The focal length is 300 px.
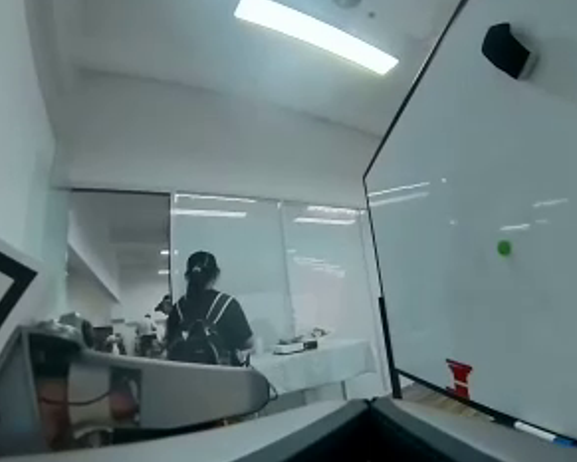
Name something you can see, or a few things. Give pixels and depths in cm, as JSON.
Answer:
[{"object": "magnet", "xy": [502, 244], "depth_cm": 45.8}]

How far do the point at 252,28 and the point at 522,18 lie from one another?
8.139 feet

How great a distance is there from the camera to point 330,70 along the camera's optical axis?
2756mm

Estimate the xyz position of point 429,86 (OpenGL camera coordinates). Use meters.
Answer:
(0.347, 0.387, -0.682)

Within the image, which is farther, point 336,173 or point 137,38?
point 336,173

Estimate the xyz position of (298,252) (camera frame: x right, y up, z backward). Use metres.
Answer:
(0.099, -0.227, -3.151)

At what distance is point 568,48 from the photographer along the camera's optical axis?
0.27 meters

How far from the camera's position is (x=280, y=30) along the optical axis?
5.705 feet

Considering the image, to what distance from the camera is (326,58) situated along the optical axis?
261.0 centimetres

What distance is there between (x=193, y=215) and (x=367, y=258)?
1.94 meters

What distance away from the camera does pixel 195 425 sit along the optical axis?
0.13 m

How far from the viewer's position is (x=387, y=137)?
1.01m

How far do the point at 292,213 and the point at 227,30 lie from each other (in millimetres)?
1822

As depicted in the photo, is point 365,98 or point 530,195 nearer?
point 530,195

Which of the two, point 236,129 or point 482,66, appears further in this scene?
point 236,129

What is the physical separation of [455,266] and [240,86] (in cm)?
296.3

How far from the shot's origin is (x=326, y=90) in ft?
9.95

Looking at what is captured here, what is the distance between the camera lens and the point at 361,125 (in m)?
3.60
